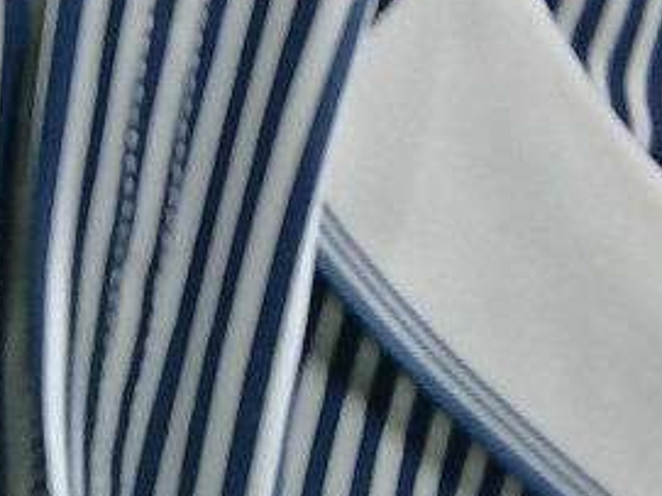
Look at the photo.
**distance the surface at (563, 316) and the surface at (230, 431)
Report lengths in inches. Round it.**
2

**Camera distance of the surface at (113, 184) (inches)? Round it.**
5

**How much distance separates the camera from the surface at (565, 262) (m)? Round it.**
0.16

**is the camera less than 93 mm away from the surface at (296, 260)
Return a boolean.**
False

